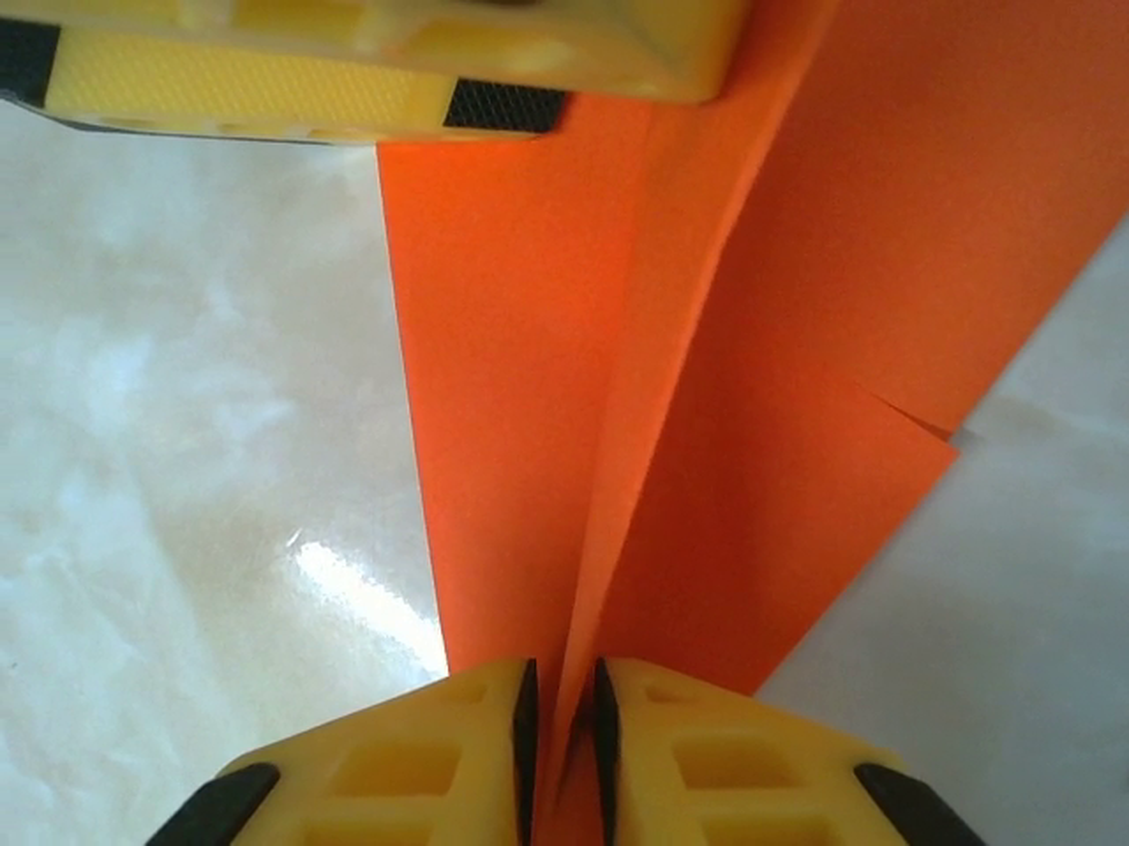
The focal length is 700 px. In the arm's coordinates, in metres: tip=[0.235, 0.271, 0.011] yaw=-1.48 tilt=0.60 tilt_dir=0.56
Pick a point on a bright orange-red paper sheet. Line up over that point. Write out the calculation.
Bright orange-red paper sheet: at (688, 325)
Spot straight below the gripper: (569, 692)
Error right in the image ≈ 0.016 m
Error up in the image ≈ 0.048 m
Image right, in the arm's axes = (cos(yaw), sin(yaw)) = (cos(-1.48), sin(-1.48)) = (0.091, -0.996)
Image up, in the arm's axes = (-sin(yaw), cos(yaw)) = (0.996, 0.091)
Move = error right × image right + error up × image up = 0.016 × (0.091, -0.996) + 0.048 × (0.996, 0.091) = (0.049, -0.012) m
Goal = tip + move = (0.235, 0.271) + (0.049, -0.012) = (0.284, 0.259) m
Distance to move = √(0.049² + (-0.012)²) = 0.050 m
Lined up already (within 0.02 m)? 0.050 ≥ 0.02, so no
